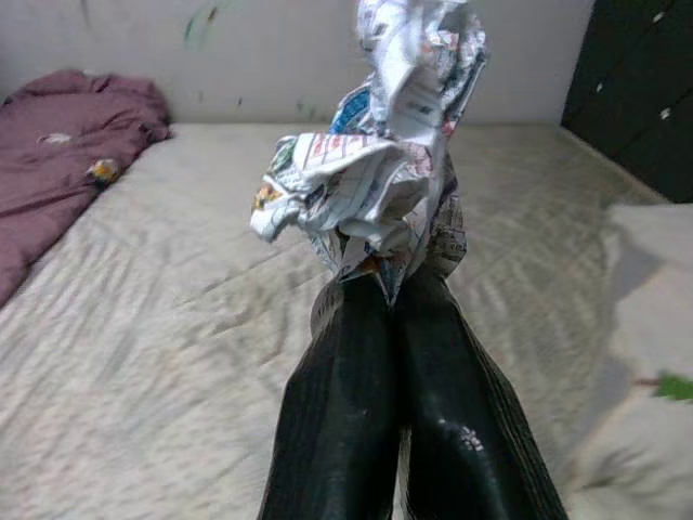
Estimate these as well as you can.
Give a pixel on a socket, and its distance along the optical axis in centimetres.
This image doesn't seem to have a socket in it.
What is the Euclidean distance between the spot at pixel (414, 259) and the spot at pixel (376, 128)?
Approximately 2.5 cm.
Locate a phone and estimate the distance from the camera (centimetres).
I can't see the phone here.
